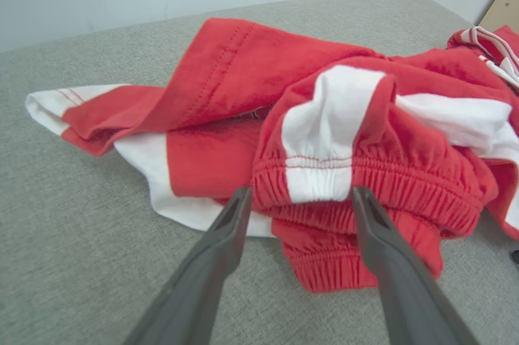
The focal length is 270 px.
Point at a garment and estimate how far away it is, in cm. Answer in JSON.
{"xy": [293, 116], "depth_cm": 9.0}
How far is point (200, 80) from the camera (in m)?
0.109
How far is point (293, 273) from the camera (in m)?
0.129
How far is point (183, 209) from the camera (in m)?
0.126
